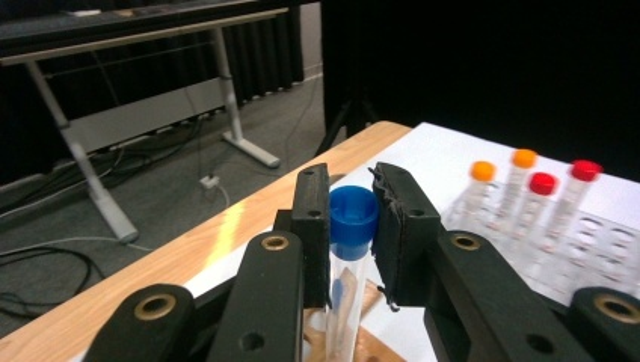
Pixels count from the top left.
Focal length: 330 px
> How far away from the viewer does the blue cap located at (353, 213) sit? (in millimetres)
97 mm
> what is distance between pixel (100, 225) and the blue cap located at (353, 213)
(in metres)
1.609 m
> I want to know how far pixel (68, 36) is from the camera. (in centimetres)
88.8 cm
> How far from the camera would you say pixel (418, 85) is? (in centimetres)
124.5 cm
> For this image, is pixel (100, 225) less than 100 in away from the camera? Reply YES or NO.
YES
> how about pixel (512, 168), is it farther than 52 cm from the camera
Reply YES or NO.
NO
